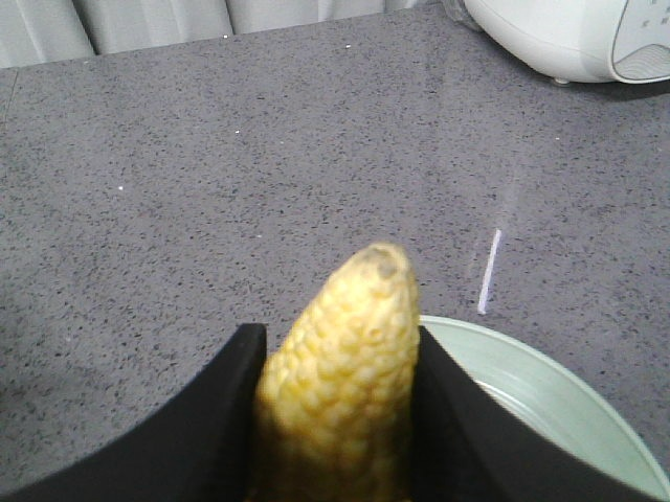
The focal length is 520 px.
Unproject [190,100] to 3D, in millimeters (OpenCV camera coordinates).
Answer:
(-121, -113, 434)

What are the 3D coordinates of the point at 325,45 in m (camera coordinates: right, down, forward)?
(-0.010, -0.179, 0.488)

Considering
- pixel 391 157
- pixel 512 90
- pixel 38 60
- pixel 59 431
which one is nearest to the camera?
pixel 59 431

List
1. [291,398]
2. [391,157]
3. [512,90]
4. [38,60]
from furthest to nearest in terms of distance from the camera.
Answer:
1. [38,60]
2. [512,90]
3. [391,157]
4. [291,398]

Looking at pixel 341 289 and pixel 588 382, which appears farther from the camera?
pixel 588 382

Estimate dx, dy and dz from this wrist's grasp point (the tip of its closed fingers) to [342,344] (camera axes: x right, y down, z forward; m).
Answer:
(0.001, -0.011, -0.030)

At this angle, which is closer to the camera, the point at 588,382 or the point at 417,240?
the point at 588,382

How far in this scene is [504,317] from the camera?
0.285 metres

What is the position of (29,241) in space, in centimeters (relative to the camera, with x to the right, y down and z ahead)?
(-19.5, 0.3, 33.4)

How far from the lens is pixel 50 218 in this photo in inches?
13.69

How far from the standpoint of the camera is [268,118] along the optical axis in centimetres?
41.5

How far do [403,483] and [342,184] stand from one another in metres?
0.282

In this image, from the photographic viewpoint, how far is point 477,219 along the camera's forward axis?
337 mm

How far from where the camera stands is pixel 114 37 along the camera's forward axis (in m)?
0.488

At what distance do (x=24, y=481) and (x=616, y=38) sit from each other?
0.434 m

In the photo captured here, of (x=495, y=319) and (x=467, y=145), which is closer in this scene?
(x=495, y=319)

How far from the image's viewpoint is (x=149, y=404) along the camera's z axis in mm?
260

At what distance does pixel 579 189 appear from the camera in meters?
0.353

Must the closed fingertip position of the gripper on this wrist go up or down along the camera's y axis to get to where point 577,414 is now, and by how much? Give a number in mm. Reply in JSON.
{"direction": "down", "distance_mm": 46}

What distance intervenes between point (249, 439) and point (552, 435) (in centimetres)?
19.1

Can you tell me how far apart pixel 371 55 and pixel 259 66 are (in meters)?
0.102

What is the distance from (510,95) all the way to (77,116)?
1.151 feet

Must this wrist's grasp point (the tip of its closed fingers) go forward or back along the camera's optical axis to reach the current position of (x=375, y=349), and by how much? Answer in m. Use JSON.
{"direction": "back", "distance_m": 0.030}

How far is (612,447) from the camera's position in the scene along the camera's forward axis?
0.704 ft

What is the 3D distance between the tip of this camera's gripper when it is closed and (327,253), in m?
0.200

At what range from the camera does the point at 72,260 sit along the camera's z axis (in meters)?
0.323

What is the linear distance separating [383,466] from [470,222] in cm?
28.3
